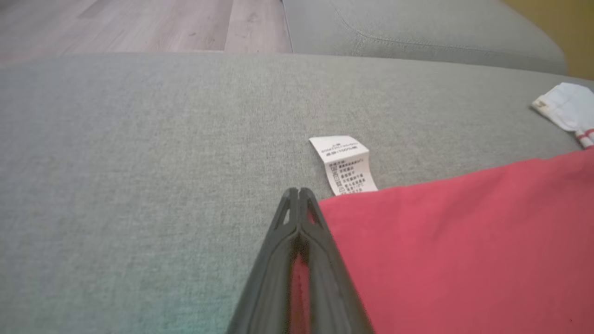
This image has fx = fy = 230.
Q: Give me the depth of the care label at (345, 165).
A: 12.7 cm
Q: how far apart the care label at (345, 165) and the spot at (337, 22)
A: 41.5 cm
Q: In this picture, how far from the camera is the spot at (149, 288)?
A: 9.2 cm
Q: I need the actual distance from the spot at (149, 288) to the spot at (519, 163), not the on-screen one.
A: 22.4 cm
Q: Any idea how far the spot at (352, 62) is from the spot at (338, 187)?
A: 16.6 cm
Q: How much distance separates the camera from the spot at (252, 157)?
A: 13.6 cm
